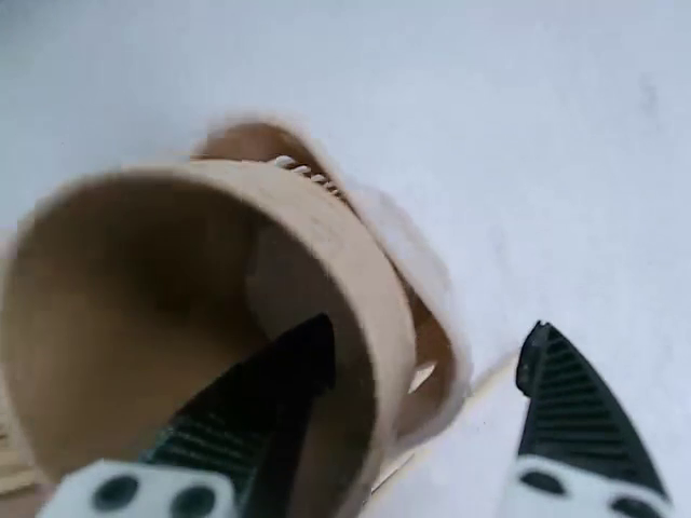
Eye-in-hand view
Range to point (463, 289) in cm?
25.8
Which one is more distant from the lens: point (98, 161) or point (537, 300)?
point (98, 161)
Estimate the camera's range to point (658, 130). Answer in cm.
24.0
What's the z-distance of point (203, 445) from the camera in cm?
8.7
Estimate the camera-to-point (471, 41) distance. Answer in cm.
26.1
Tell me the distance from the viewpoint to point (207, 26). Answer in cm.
29.7
